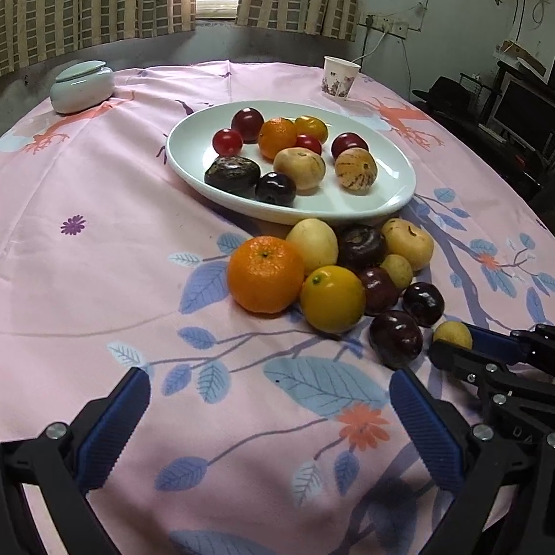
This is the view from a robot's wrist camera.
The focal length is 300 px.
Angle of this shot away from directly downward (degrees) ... 39 degrees
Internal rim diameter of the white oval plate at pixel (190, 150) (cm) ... 24.0 centimeters
